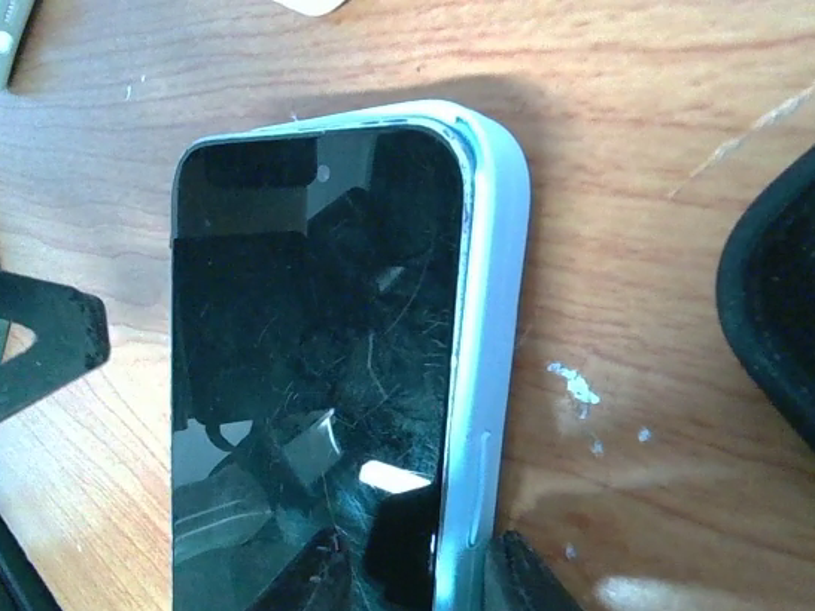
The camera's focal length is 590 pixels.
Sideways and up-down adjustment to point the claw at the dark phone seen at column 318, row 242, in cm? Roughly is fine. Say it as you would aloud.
Two centimetres to the left / four centimetres up

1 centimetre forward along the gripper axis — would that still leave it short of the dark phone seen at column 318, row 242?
Yes

